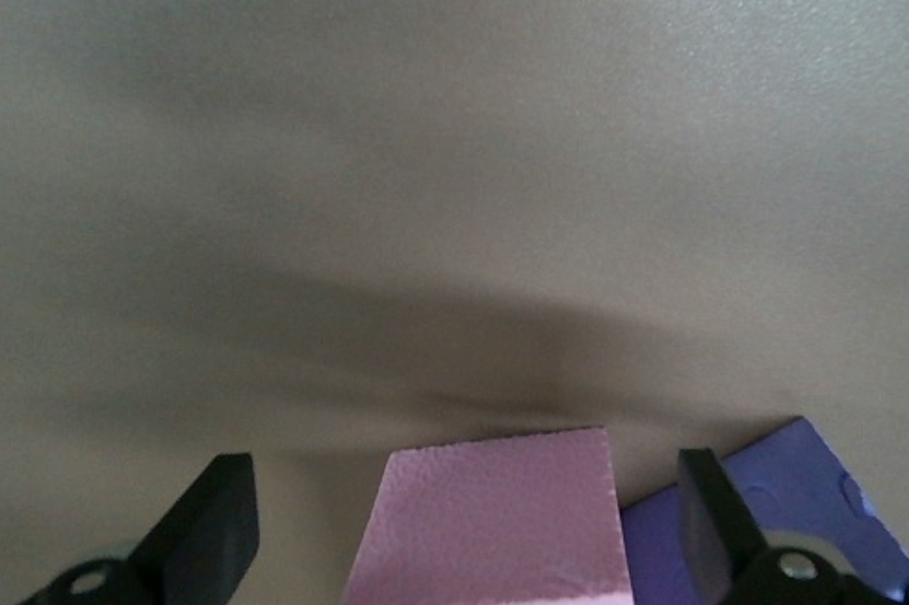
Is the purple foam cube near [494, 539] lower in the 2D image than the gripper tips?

yes

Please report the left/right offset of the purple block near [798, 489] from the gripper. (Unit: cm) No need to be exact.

right: 8 centimeters

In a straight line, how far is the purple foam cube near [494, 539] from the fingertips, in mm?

about 18 millimeters

